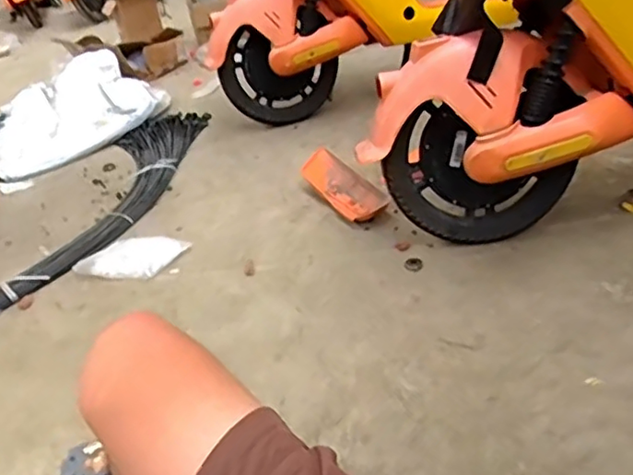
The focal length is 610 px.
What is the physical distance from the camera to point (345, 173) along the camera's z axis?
1.545 m

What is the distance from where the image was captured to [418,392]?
3.065 ft

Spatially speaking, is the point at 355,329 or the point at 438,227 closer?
the point at 355,329

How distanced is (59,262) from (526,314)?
38.74 inches

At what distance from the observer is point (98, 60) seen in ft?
7.815

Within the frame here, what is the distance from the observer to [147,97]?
2.158m

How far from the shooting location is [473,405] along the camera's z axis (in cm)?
89.5

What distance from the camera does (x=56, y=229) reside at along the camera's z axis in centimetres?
155.8

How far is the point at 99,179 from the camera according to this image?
1.787m

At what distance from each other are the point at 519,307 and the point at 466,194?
0.885ft

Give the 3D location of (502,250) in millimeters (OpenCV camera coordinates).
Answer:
(376, 27, 1231)

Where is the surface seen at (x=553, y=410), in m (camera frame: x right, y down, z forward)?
(0.337, 0.246, 0.869)

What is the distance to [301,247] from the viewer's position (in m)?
1.323

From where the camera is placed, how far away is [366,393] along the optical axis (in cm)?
94.2

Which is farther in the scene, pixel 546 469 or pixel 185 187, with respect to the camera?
pixel 185 187

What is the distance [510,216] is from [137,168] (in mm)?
1072

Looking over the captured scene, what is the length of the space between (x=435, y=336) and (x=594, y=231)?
0.456 metres

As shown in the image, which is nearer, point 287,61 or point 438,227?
point 438,227

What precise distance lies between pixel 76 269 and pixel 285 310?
501 millimetres

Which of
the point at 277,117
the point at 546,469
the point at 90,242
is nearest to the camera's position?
the point at 546,469

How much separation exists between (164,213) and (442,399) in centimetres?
89.1

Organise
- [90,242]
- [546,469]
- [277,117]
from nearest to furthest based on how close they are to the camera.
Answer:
[546,469], [90,242], [277,117]

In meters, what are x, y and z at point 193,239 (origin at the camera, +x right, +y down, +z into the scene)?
(-0.286, 0.005, 1.399)
